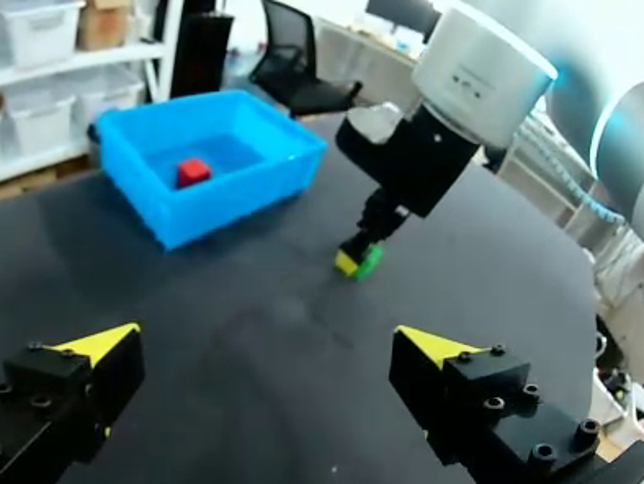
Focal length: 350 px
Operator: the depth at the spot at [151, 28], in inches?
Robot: 52.1 in
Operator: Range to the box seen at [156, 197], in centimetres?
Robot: 27.1 cm
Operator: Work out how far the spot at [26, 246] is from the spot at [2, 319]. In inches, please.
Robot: 3.3 in
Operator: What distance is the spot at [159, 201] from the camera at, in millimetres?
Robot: 272 mm
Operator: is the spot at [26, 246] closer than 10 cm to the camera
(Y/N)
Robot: N
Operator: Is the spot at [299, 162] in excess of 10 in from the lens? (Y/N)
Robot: Y
